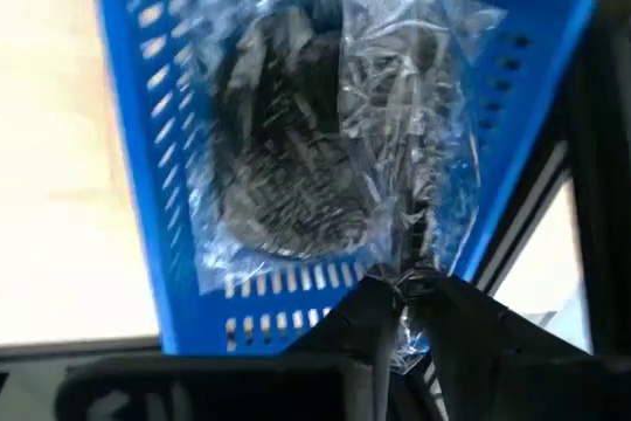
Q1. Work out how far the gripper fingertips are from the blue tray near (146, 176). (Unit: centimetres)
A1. Around 7.2 centimetres to the blue tray near (146, 176).

